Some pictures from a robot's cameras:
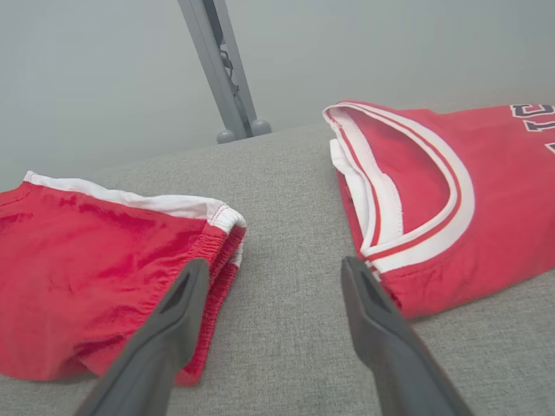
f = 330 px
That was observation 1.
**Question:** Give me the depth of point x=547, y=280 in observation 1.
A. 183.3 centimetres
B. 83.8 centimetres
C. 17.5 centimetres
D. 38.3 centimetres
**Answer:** C

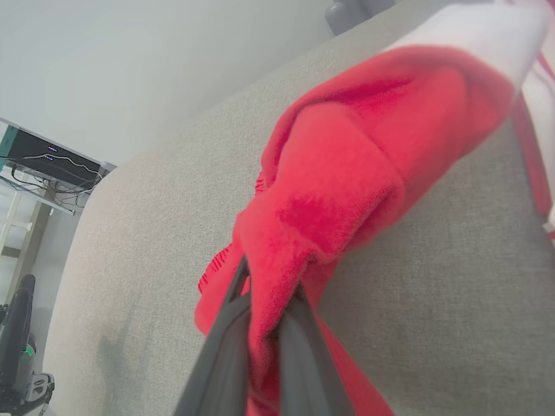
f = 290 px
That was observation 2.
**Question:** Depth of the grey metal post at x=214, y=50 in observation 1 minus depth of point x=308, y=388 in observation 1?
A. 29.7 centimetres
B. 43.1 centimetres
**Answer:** B

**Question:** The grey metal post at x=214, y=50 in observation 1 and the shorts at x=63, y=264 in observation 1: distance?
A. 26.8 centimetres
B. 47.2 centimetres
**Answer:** B

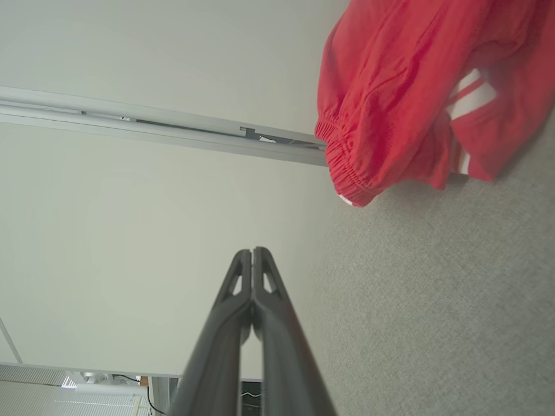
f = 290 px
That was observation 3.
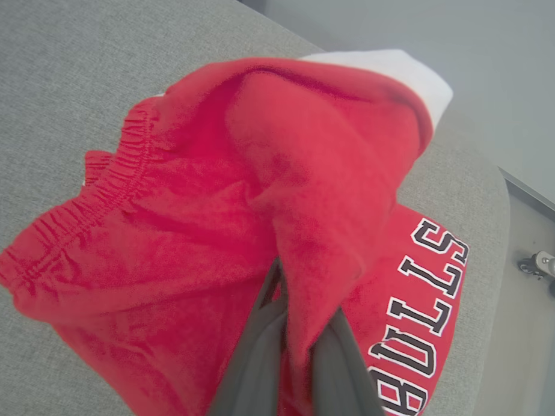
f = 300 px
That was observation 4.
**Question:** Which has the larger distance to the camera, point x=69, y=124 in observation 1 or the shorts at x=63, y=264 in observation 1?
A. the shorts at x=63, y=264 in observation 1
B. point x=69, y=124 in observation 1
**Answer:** B

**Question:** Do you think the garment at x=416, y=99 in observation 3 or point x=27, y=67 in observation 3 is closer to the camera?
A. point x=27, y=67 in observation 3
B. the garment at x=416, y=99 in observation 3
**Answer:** B

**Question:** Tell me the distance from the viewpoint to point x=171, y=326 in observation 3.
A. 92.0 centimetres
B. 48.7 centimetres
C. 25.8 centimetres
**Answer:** A

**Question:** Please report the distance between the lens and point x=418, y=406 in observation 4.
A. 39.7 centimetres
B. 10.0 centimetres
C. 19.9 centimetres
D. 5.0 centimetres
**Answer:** C

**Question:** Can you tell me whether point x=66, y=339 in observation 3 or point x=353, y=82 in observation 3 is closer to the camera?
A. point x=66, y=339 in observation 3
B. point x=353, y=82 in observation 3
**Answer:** B

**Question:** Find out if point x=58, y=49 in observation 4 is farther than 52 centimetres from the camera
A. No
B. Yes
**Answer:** A

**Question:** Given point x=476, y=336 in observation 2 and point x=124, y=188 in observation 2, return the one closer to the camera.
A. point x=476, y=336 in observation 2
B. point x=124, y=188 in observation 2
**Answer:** A

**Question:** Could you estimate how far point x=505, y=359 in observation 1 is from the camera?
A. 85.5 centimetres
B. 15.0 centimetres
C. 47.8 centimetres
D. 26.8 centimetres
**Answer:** B

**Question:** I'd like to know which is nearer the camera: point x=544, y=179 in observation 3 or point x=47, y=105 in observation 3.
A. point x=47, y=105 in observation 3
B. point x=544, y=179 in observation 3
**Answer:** B

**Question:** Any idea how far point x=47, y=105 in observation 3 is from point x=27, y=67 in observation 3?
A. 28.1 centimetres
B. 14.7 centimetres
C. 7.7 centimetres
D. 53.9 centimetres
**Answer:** C

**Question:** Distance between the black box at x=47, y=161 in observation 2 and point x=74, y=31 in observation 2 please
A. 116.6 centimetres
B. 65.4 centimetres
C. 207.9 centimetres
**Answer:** A

